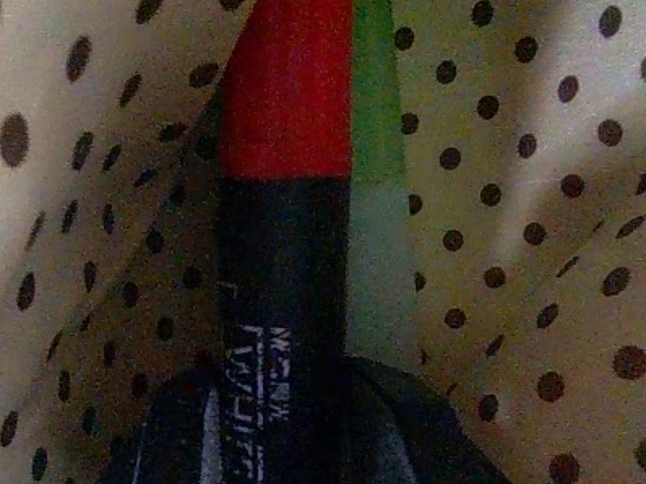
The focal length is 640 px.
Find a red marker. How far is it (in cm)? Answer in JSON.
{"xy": [288, 77], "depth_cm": 8.6}
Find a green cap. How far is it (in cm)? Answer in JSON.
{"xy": [378, 155], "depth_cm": 10.9}
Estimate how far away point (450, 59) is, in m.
0.108
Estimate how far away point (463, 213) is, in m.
0.110
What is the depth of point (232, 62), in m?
0.087
